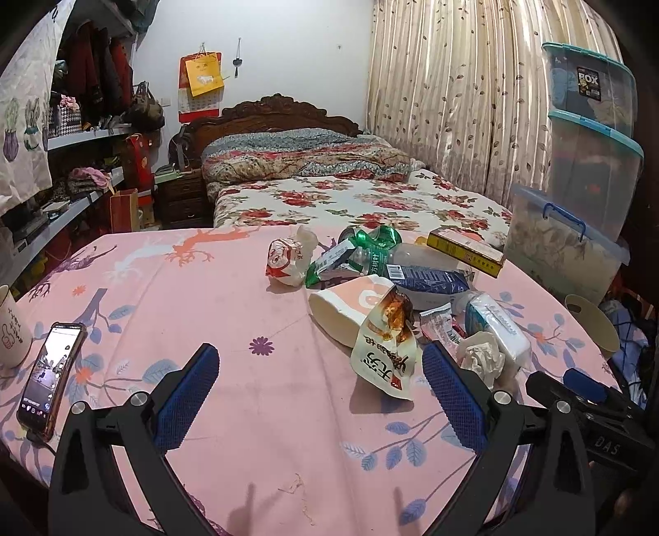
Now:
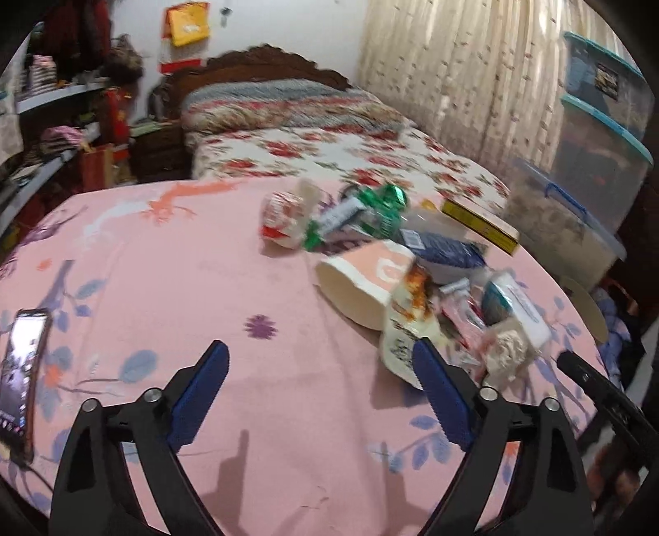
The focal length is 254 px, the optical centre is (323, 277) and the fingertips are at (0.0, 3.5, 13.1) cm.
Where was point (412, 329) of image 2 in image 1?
[387, 346]
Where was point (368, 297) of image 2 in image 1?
[349, 321]
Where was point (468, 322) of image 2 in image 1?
[449, 341]
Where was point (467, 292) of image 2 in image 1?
[449, 314]
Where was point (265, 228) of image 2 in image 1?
[269, 269]
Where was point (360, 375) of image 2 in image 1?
[343, 386]
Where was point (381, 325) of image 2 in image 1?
[355, 342]
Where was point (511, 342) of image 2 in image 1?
[480, 352]
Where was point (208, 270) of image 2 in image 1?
[221, 303]
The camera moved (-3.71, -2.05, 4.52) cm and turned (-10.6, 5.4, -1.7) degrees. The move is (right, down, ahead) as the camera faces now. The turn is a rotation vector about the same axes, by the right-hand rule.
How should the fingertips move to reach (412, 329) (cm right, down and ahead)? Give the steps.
Match in image 1: (387, 346)
Lens distortion: small
Without the rotation = (387, 346) rotated by (10.6, -5.4, 1.7) degrees = (359, 298)
Disparity in x = 359 - 412 = -53 px
Pixels from centre = 359 - 323 = 36 px
Depth = (focal length × move right - pixels from centre × move ahead) / disparity = (254 × (-3.71) - 36 × 4.52) / (-53) = (-942.34 - 162.72) / (-53) = -1105.06 / (-53) = 20.9 cm
Right of the camera ≈ 7.7 cm
Down from the camera ≈ 4.5 cm
From the fingertips = (right, down, depth) - fingertips = (7.7, 4.5, 20.9) - (0.0, 3.5, 13.1) = (7.7, 1.0, 7.8) cm
Between the fingers? no
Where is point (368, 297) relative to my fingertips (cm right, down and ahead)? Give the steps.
Match in image 1: (349, 321)
Lens distortion: small
Without the rotation = (349, 321) rotated by (10.6, -5.4, 1.7) degrees = (324, 274)
Disparity in x = 324 - 368 = -44 px
Pixels from centre = 324 - 323 = 1 px
Depth = (focal length × move right - pixels from centre × move ahead) / disparity = (254 × (-3.71) - 1 × 4.52) / (-44) = (-942.34 - 4.52) / (-44) = -946.86 / (-44) = 21.5 cm
Right of the camera = (x - centre x) × depth / focal length = (368 - 323) × 21.5 / 254 = 3.8 cm
Down from the camera = (y - centre y) × depth / focal length = (297 - 277) × 21.5 / 254 = 1.7 cm
From the fingertips = (right, down, depth) - fingertips = (3.8, 1.7, 21.5) - (0.0, 3.5, 13.1) = (3.8, -1.8, 8.4) cm
Between the fingers? no
